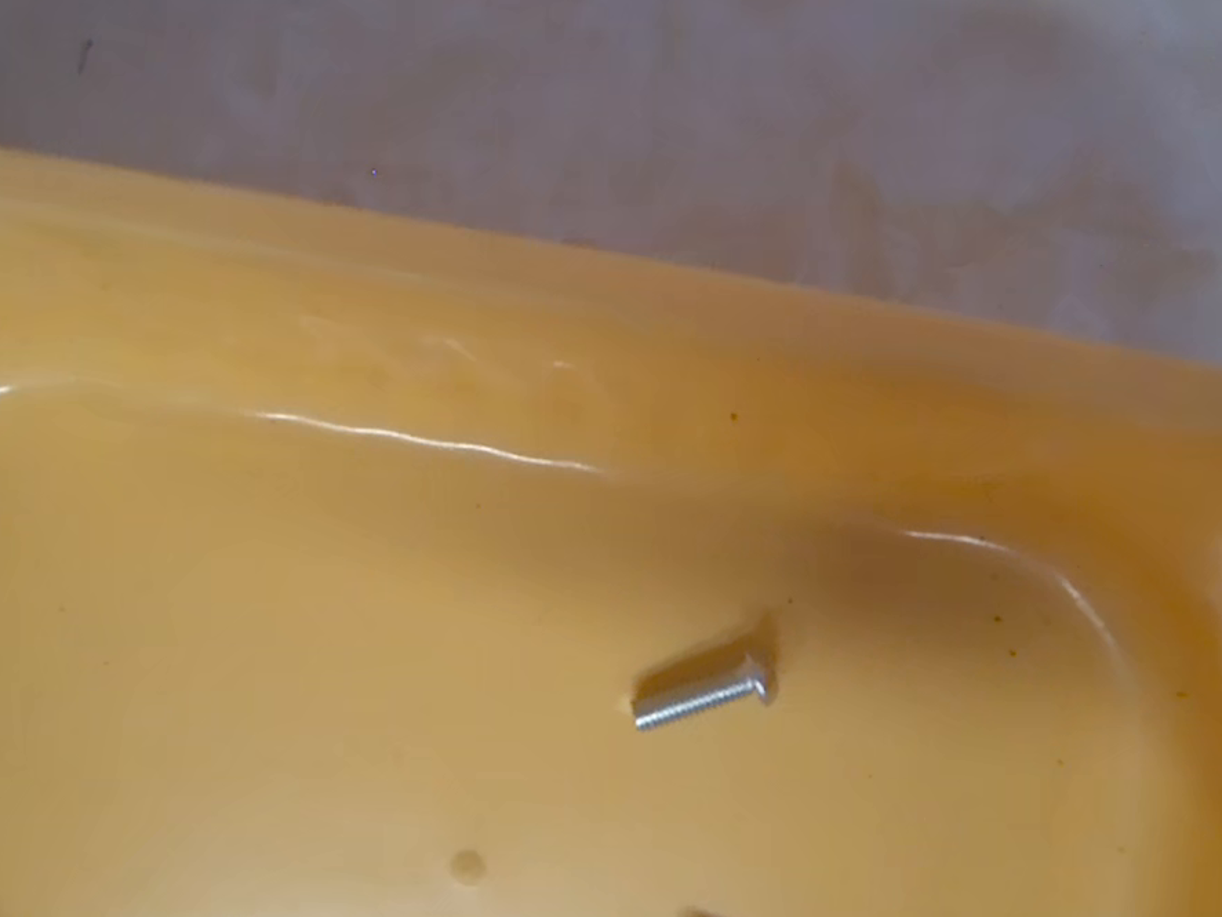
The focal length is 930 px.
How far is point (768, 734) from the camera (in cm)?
15.3
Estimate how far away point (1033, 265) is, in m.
0.151
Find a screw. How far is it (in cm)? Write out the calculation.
Pixel: (686, 698)
Endpoints: (632, 706), (770, 675)
Apparent size = √((770 − 632)² + (706 − 675)²) = 141 px
True size ≈ 2.3 cm
Depth = focal length × true size / apparent size = 930 × 2.3 / 141 = 15.2 cm
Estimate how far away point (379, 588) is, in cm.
15.3
